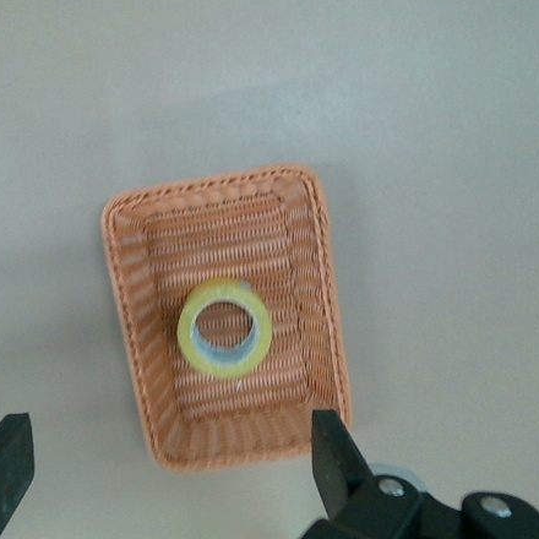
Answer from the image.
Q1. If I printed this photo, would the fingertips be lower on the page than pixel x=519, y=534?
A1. No

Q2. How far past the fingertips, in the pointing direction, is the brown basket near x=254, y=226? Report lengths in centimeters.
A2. Approx. 40.9 cm

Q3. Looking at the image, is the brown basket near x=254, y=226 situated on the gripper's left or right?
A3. Right

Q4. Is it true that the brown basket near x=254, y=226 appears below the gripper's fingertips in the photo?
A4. No

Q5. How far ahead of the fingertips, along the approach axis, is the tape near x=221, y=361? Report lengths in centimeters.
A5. Approx. 39.5 cm

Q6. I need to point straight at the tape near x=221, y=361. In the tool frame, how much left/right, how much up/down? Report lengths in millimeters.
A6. Right: 35 mm and down: 125 mm

